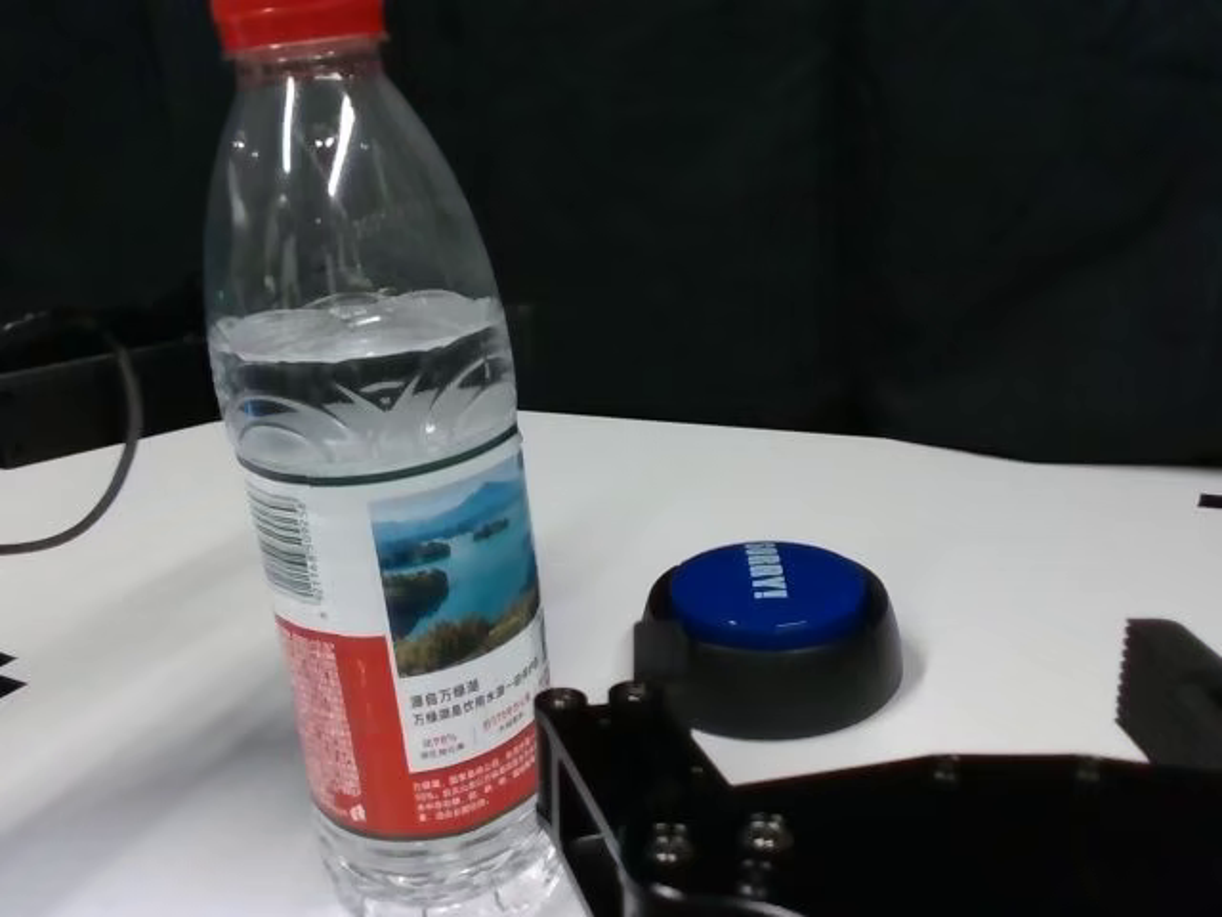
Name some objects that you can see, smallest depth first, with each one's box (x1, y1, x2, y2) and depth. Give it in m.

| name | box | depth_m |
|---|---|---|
| clear plastic water bottle | [204, 0, 558, 917] | 0.225 |
| blue push button | [670, 543, 867, 650] | 0.370 |

